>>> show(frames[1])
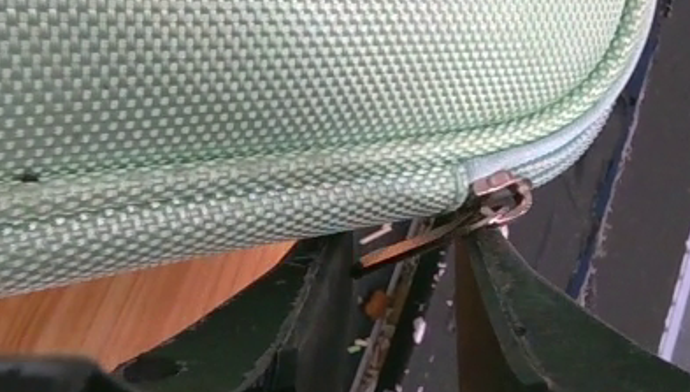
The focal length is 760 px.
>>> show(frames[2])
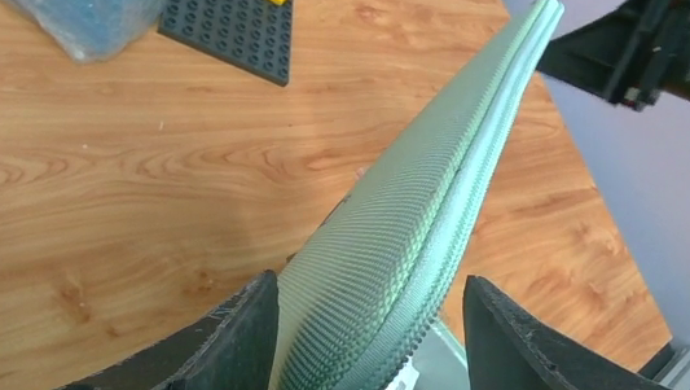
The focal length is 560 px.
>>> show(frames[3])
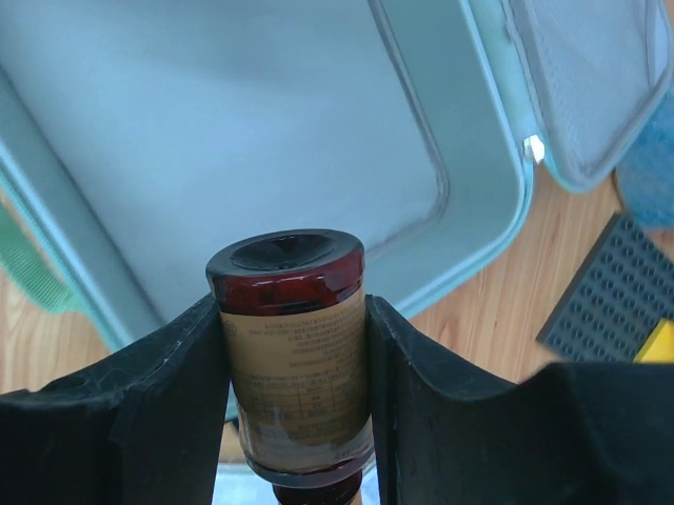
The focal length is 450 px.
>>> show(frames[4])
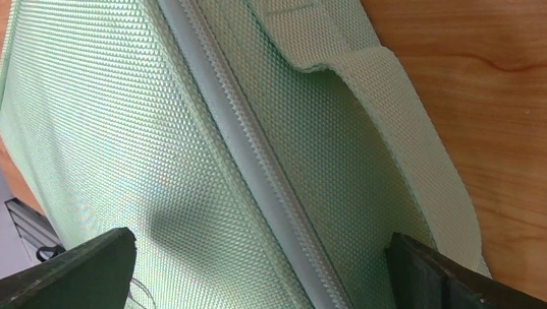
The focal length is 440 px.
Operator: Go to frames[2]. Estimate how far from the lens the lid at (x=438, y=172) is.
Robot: It's roughly 137 mm from the lens.
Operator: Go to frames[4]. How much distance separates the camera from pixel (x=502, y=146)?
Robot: Around 162 mm.
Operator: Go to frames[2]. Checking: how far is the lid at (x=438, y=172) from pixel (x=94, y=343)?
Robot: Around 310 mm.
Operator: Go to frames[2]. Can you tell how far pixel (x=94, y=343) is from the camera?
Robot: Around 365 mm.
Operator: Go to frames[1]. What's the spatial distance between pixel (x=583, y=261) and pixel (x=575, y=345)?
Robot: Somewhere around 195 mm.
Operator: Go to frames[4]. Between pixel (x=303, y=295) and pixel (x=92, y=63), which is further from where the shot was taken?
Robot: The farther one is pixel (x=92, y=63).
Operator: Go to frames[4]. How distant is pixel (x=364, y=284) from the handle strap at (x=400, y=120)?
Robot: It's about 51 mm.
